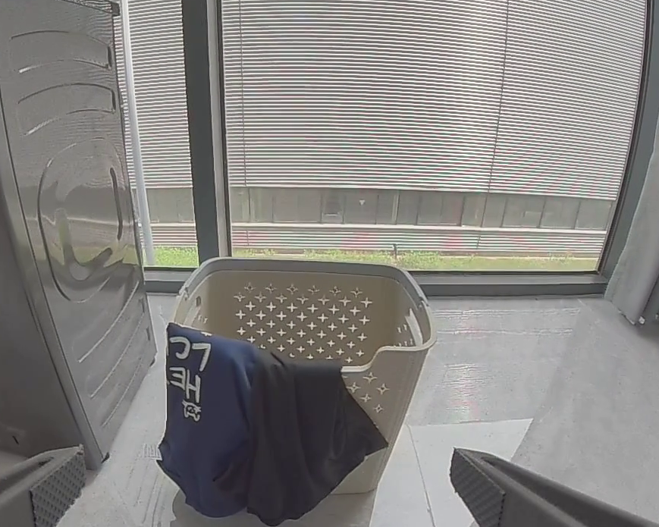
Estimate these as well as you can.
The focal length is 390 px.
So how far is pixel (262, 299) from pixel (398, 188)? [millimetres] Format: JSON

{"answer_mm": 678}

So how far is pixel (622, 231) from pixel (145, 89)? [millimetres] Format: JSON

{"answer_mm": 1703}

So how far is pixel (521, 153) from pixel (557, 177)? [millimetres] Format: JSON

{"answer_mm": 179}

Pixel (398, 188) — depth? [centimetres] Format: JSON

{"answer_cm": 123.8}

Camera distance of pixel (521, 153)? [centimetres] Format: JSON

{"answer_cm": 122.3}

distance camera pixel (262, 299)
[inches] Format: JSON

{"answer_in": 29.1}

